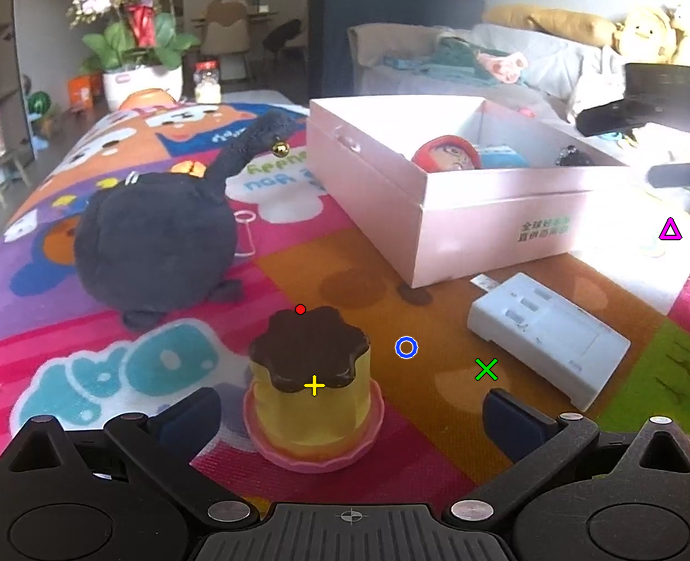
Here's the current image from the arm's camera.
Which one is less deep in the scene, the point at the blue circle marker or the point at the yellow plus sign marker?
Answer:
the point at the yellow plus sign marker
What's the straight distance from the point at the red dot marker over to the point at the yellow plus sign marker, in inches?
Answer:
3.7 inches
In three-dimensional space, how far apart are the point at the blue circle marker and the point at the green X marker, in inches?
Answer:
1.6 inches
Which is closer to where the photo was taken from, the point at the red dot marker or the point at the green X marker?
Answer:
the point at the green X marker
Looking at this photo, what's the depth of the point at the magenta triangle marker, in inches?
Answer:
12.1 inches
